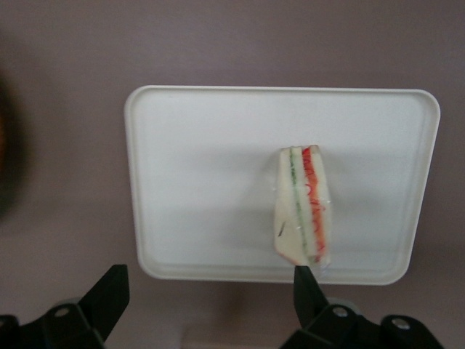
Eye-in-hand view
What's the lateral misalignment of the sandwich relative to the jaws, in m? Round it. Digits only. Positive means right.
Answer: +0.09
